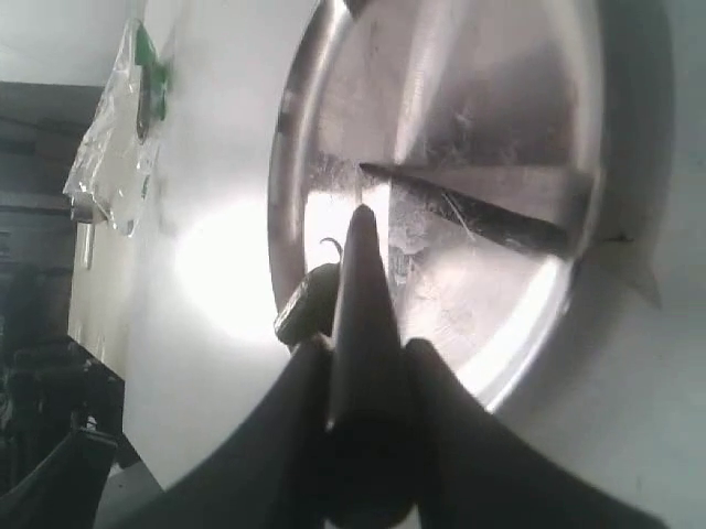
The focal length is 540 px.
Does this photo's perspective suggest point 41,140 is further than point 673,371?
Yes

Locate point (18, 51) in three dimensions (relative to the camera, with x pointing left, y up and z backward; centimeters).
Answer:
(86.0, 48.9, -141.5)

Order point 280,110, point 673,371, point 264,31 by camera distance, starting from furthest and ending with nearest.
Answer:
point 264,31
point 280,110
point 673,371

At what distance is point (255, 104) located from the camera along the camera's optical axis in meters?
0.483

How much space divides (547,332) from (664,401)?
1.64 inches

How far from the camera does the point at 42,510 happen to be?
0.287 meters

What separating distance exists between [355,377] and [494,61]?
178mm

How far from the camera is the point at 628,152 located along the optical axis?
0.572 feet

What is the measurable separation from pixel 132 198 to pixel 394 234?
2.151 feet

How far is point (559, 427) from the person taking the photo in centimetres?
18.5

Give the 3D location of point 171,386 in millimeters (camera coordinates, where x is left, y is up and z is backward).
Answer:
(209, -170, -636)

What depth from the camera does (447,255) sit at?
238 millimetres

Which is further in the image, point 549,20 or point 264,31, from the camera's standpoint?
point 264,31

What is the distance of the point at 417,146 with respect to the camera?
0.267 meters

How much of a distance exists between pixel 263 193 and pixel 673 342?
33.9 cm

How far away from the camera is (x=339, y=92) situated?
0.339 meters

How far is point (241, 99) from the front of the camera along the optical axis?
0.521m

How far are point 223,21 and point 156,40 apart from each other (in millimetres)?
399

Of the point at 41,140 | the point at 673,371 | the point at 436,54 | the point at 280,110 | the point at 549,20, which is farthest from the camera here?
the point at 41,140

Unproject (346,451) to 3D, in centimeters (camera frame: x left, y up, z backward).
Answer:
(0.1, -3.3, -8.5)

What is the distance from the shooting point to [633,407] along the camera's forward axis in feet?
0.538

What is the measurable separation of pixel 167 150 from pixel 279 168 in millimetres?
462

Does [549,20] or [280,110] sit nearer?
[549,20]
